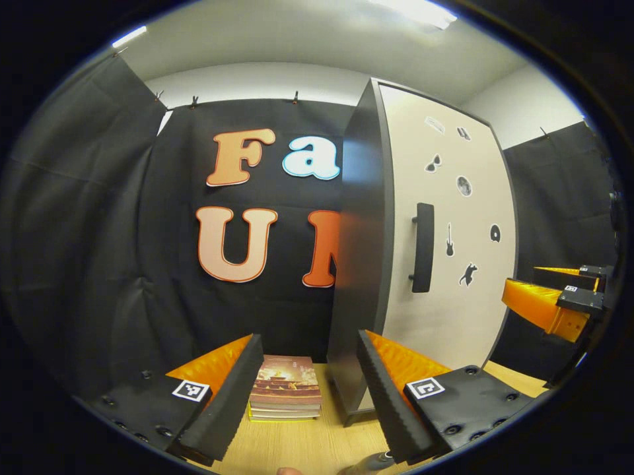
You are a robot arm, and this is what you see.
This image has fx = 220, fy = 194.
Taking depth into account, what's the distance between the point at (x=195, y=98) and the dark vertical handle @ (x=423, y=247) in mm? Reply in plain English. I'd say 1319 millimeters.
Taking depth into account, what's the distance between the point at (x=247, y=91) and the cabinet @ (x=360, y=263) in mm? Reply in plain English. I'd say 1155 millimeters.
Taking depth into account, what's the distance between the point at (x=325, y=381) and the point at (x=235, y=262) in mm? Reply in plain English. I'd say 598 millimeters.
Taking depth into account, what's the distance between the point at (x=413, y=200) and the point at (x=158, y=311) in mm? Reply in plain English. I'd say 954 millimeters.
Say which is nearer to the lens: the point at (x=325, y=381) or the cabinet @ (x=360, y=263). Reply in plain English. The cabinet @ (x=360, y=263), I think.
